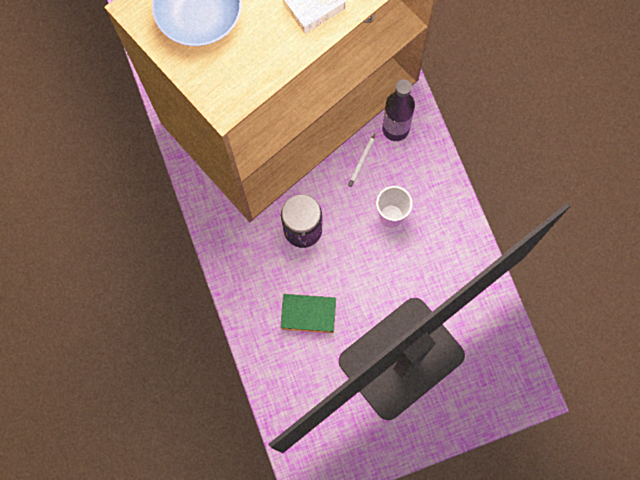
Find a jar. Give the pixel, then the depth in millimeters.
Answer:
(302, 221), 1896 millimeters

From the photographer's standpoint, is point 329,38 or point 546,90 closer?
point 329,38

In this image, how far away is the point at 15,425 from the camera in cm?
276.5

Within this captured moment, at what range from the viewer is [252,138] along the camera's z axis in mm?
1794

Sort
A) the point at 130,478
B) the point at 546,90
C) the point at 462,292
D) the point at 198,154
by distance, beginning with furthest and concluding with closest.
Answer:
the point at 546,90 > the point at 130,478 > the point at 198,154 > the point at 462,292

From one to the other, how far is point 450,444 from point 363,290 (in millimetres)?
356

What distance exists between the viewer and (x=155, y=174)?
9.647 feet

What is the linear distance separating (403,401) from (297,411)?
214 millimetres

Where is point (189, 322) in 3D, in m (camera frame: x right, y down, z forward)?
(-0.383, 0.242, 2.831)

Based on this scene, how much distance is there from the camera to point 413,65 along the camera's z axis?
204.3 centimetres

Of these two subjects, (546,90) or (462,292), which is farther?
(546,90)

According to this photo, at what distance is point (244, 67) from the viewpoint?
154.5 centimetres

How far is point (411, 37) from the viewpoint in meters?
1.839

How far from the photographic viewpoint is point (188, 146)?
6.471ft

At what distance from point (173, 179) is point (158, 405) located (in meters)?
0.947

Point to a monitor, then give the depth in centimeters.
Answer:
(426,373), 194.8 centimeters

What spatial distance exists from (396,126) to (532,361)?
0.555 m

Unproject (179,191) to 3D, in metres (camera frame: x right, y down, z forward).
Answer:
(-0.299, -0.103, 2.055)

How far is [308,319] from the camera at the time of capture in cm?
195.8
